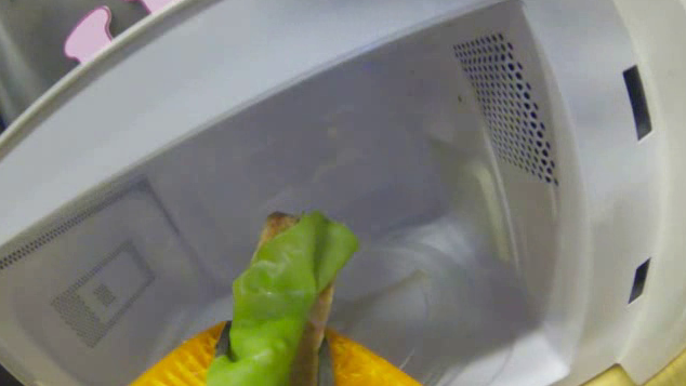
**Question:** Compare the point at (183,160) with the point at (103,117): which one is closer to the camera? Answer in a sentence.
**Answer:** Looking at the point at (183,160) and the point at (103,117), what sits nearer the lens is the point at (103,117).

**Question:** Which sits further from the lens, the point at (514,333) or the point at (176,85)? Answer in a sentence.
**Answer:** Of the point at (176,85) and the point at (514,333), the one sitting further away is the point at (514,333).

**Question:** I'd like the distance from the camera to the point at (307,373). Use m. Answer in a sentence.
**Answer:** The range from the camera to the point at (307,373) is 0.106 metres.

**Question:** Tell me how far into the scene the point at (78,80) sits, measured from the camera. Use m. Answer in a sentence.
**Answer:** The point at (78,80) is at a depth of 0.065 metres.

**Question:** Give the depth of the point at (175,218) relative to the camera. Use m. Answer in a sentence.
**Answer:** Along the camera's viewing axis, the point at (175,218) is 0.383 metres out.

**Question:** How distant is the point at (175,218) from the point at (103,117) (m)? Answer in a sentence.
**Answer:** The direct distance between the point at (103,117) and the point at (175,218) works out to 0.346 metres.

